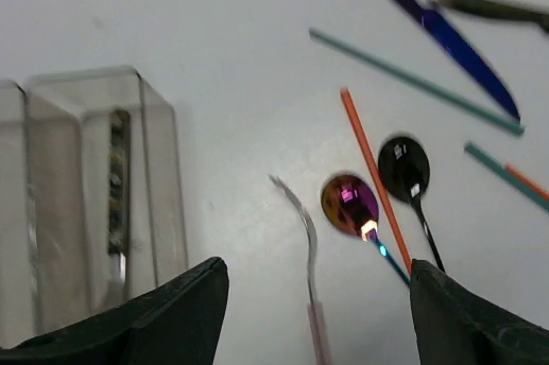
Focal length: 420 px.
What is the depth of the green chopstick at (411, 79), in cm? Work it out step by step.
Real size ≈ 18.9 cm
Endpoints: (309, 31), (522, 132)
Size in the image = √((522 − 309)² + (132 − 31)²) = 236 px
Depth = focal length × real size ÷ size in the image = 420 × 18.9 ÷ 236 = 33.6 cm
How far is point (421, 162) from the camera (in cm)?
30.9
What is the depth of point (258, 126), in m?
0.331
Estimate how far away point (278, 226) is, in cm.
32.5
